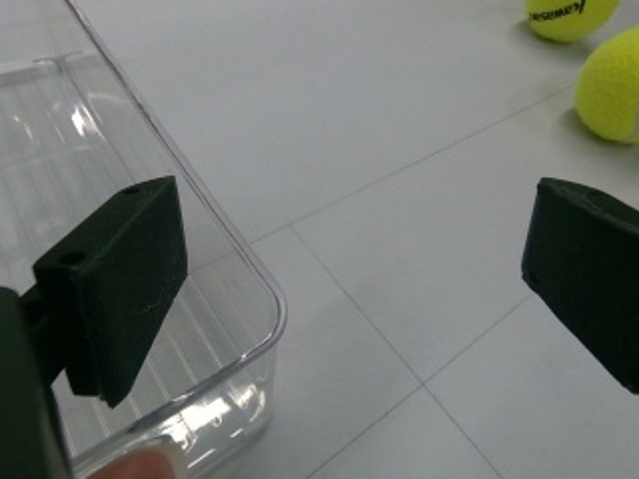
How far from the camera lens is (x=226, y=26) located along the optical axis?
0.305m

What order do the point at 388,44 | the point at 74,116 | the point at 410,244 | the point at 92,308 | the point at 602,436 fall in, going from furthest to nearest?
the point at 388,44, the point at 74,116, the point at 410,244, the point at 602,436, the point at 92,308

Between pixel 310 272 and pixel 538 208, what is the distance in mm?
109

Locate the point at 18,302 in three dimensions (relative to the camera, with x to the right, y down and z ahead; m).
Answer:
(-0.047, 0.010, 0.068)

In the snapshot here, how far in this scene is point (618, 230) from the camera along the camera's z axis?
0.075 m

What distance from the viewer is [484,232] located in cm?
21.4

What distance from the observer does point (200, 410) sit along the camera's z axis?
0.149 metres

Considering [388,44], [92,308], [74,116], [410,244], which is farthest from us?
[388,44]

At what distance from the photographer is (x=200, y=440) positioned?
0.469ft

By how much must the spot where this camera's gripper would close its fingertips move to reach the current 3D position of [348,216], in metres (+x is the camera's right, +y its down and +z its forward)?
(0.007, -0.007, 0.103)

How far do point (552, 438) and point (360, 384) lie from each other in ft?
0.240

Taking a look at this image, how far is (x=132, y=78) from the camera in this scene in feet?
0.845

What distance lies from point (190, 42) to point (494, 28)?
0.241 m

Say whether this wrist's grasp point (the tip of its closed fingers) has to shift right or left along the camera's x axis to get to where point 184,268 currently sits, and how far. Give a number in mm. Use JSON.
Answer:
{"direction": "left", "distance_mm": 39}

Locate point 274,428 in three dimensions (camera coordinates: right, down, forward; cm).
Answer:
(-1.5, 6.5, 14.9)

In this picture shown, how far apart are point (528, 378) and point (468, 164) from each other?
0.402 feet

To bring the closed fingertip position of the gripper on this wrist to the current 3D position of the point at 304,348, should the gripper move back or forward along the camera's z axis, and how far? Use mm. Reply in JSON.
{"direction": "forward", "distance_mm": 60}

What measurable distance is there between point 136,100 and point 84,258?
20.5 centimetres

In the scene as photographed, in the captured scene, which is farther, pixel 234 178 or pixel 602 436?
pixel 234 178

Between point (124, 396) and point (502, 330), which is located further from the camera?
point (502, 330)

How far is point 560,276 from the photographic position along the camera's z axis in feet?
0.295

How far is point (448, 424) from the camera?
156mm

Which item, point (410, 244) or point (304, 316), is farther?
point (410, 244)

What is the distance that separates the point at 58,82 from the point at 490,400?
276 millimetres

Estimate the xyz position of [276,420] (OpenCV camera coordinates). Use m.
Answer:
(-0.015, 0.063, 0.151)

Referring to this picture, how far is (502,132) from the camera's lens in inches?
10.47

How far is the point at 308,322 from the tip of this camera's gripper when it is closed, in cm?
7.7
